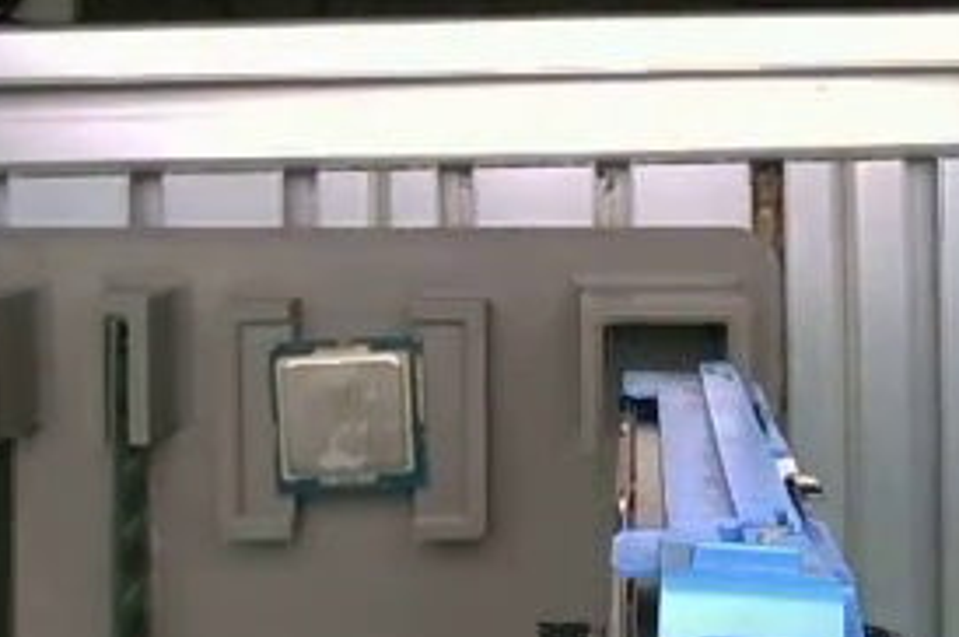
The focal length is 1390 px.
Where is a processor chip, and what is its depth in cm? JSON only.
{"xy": [351, 414], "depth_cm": 33.6}
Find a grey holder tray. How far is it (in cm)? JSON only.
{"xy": [190, 306], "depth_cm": 34.4}
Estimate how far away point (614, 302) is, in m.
0.33
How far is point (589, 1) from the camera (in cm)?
119.9
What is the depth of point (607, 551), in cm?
34.8
